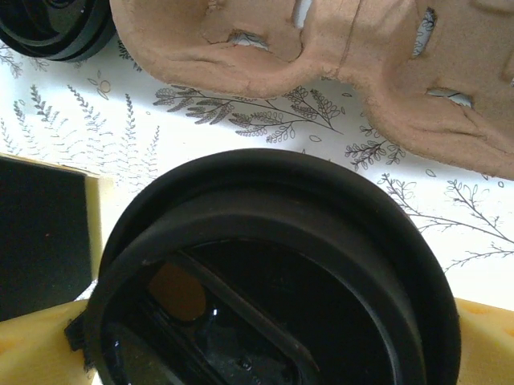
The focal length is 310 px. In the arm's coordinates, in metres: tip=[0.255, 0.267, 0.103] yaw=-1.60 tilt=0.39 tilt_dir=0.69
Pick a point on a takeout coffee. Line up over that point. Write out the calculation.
Takeout coffee: at (273, 265)
Spot straight below the gripper: (263, 311)
Gap right in the image ≈ 0.007 m
Gap up in the image ≈ 0.022 m
Image right, in the arm's axes = (cos(yaw), sin(yaw)) = (cos(-1.60), sin(-1.60)) = (-0.029, -1.000)
Image up, in the arm's axes = (-sin(yaw), cos(yaw)) = (1.000, -0.029)
Move = gap right * image right + gap up * image up = 0.007 * (-0.029, -1.000) + 0.022 * (1.000, -0.029) = (0.022, -0.008) m
Goal = tip + move = (0.255, 0.267) + (0.022, -0.008) = (0.277, 0.259) m
Distance to move = sqrt(0.022^2 + (-0.008)^2) = 0.023 m
Already lined up (within 0.02 m)? 0.023 >= 0.02, so no
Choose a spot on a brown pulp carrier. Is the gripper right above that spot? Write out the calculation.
Brown pulp carrier: at (385, 72)
Spot straight below the gripper: (263, 311)
Gap right in the image ≈ 0.038 m
Gap up in the image ≈ 0.078 m
Image right, in the arm's axes = (cos(yaw), sin(yaw)) = (cos(-1.60), sin(-1.60)) = (-0.029, -1.000)
Image up, in the arm's axes = (-sin(yaw), cos(yaw)) = (1.000, -0.029)
Move = gap right * image right + gap up * image up = 0.038 * (-0.029, -1.000) + 0.078 * (1.000, -0.029) = (0.077, -0.040) m
Goal = tip + move = (0.255, 0.267) + (0.077, -0.040) = (0.332, 0.227) m
Distance to move = sqrt(0.077^2 + (-0.040)^2) = 0.087 m
Lined up (within 0.02 m)? 0.087 >= 0.02, so no
